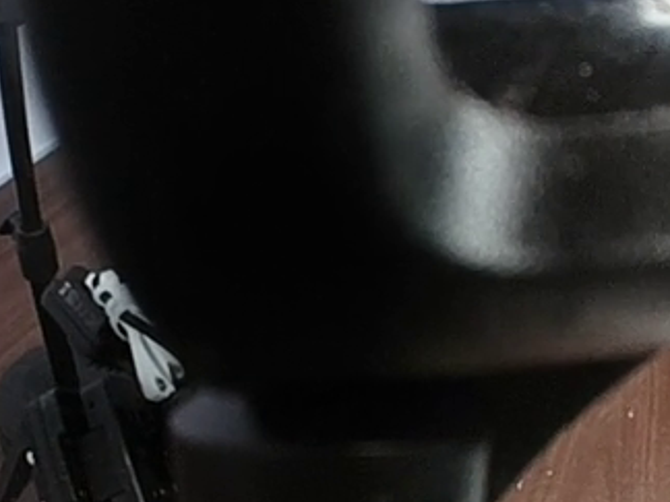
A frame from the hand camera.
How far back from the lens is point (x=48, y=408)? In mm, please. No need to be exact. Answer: Point (x=48, y=408) sits about 242 mm away.
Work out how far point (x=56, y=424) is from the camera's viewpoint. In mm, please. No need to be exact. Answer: I'd estimate 239 mm.
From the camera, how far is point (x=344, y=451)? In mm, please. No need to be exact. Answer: 48 mm.
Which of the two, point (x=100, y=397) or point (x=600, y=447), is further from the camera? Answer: That would be point (x=600, y=447).
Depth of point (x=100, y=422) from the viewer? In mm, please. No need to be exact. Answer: Somewhere near 241 mm.
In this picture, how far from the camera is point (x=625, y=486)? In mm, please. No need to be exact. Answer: I'd say 408 mm.
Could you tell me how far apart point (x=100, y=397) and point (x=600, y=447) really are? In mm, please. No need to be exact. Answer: 338 mm
